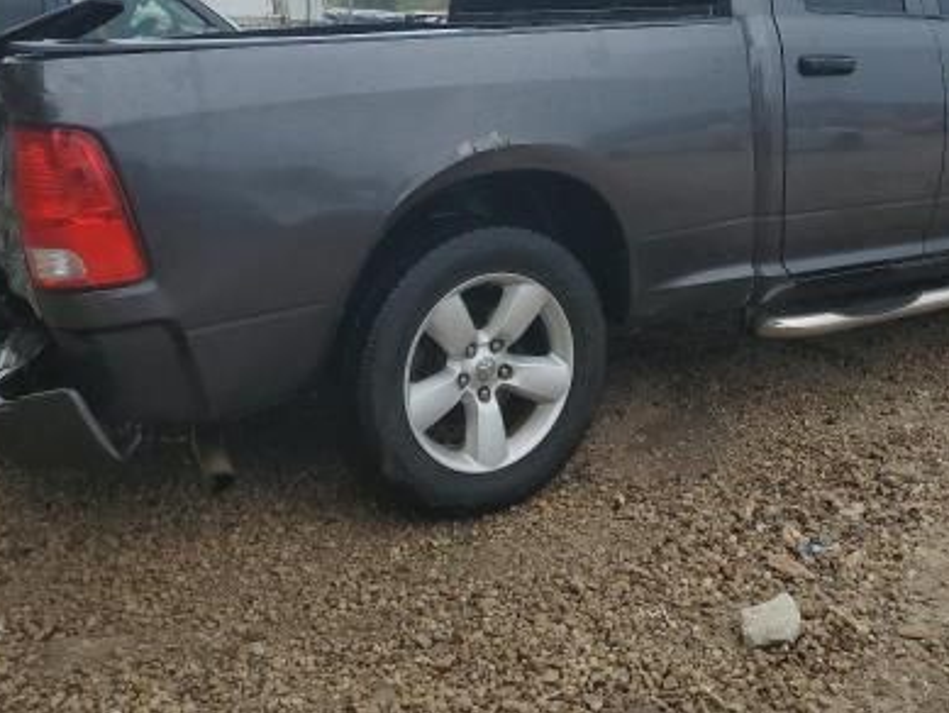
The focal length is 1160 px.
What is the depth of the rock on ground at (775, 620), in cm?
266.8
